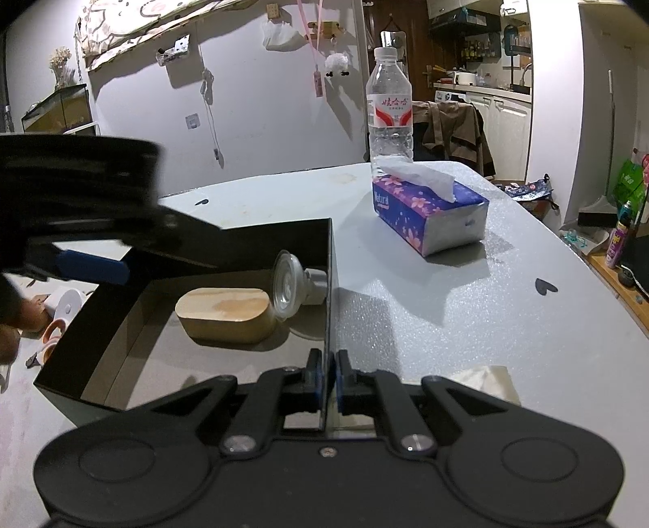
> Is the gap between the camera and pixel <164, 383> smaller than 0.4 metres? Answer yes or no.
yes
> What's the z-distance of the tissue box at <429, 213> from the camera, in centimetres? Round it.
27 centimetres
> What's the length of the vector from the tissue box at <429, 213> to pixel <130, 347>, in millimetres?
301 millimetres
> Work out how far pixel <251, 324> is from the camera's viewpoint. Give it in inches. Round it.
8 inches
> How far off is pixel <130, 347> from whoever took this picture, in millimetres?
224 millimetres
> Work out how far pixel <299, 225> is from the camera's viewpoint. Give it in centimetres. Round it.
23 centimetres
